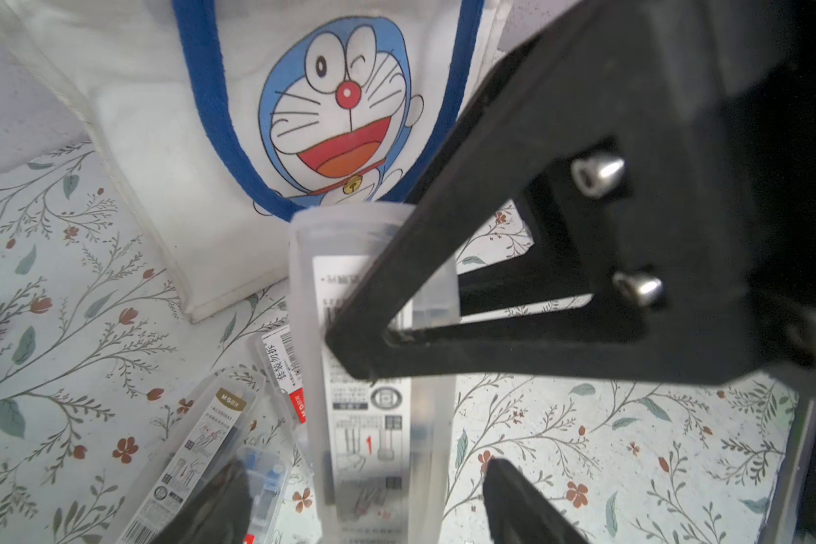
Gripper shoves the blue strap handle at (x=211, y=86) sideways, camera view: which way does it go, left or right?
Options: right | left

left

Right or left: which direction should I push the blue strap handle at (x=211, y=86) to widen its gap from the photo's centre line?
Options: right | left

left

